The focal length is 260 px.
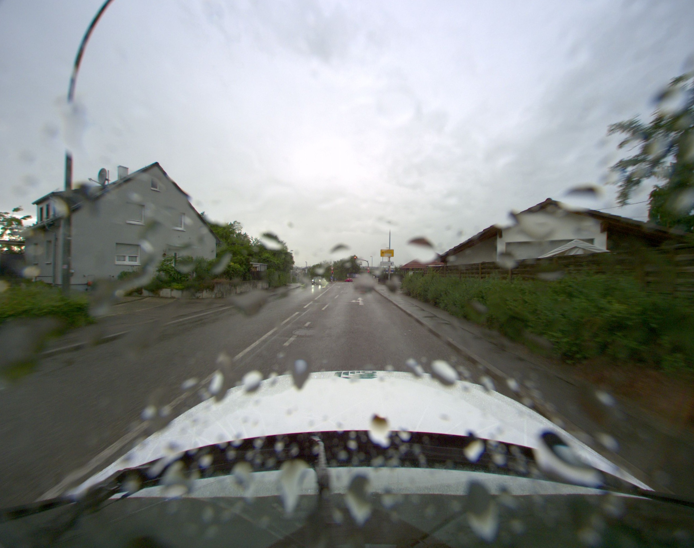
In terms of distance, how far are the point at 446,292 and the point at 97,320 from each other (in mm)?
11995

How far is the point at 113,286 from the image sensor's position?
1350 centimetres

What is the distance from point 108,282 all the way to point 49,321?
29.0 ft

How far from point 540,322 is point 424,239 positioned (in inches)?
1062

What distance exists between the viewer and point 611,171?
389 centimetres

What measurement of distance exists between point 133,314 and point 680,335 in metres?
13.5

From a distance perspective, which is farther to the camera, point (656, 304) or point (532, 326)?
point (532, 326)

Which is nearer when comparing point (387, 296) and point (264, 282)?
point (387, 296)

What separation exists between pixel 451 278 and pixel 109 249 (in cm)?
1950

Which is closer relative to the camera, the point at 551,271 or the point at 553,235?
the point at 551,271

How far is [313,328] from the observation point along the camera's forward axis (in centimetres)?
738

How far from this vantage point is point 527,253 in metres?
12.6

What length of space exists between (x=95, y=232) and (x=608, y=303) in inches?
867

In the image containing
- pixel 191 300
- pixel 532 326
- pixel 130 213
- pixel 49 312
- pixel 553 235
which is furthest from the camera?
pixel 130 213

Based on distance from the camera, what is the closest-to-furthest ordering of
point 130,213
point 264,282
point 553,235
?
point 553,235 → point 130,213 → point 264,282

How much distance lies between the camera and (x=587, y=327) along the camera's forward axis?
12.5 ft

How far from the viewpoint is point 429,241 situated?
3078 centimetres

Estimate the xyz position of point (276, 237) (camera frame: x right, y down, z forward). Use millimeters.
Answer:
(-15498, -7126, 53554)

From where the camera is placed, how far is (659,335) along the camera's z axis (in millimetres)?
3094

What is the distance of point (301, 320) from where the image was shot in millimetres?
8524

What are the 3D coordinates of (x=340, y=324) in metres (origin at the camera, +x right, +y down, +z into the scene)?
(-0.34, 1.55, 7.82)

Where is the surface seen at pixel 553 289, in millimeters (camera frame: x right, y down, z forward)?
(4080, 335, 5267)

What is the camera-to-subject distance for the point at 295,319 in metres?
8.83
